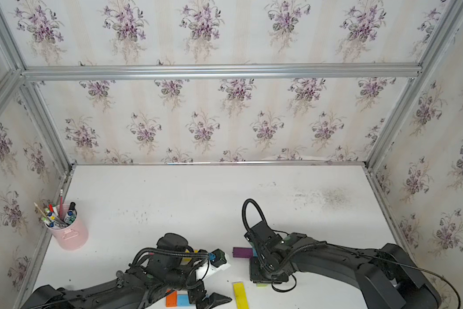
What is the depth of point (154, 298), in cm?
65.7
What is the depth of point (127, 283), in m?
0.61
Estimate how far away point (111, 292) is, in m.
0.55
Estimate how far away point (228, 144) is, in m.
1.22
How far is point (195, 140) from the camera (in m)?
1.21
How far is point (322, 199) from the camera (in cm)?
114.0
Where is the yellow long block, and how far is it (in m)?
(242, 304), 0.884 m
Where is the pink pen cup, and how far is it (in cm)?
(73, 237), 94.8 cm
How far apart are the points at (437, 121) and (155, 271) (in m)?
0.92
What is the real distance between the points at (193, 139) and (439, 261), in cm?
88.1
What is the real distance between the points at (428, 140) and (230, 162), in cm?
66.1
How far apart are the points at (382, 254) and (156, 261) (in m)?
0.43
